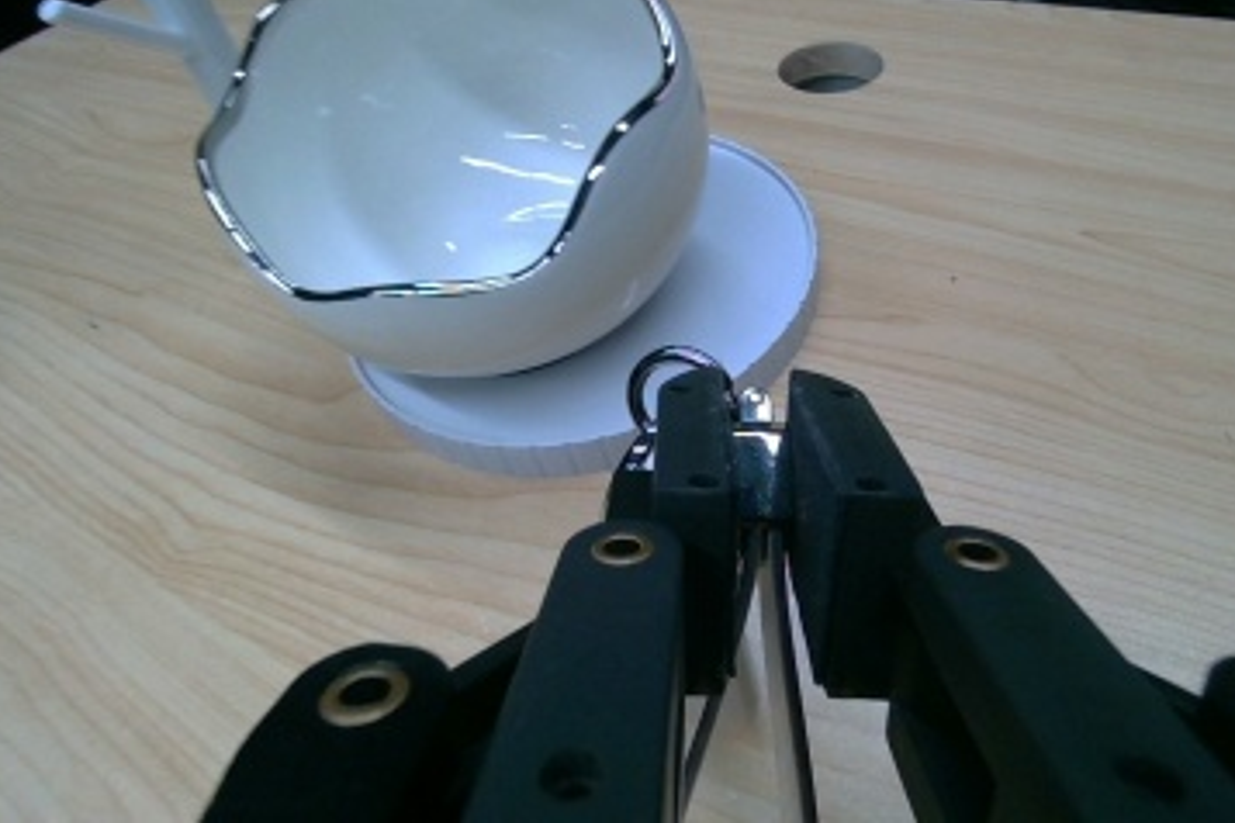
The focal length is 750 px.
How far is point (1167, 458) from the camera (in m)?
0.204
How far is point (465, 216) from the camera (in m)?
0.252
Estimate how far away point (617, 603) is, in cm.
6.7
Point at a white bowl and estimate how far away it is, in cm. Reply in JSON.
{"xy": [454, 143], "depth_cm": 26.6}
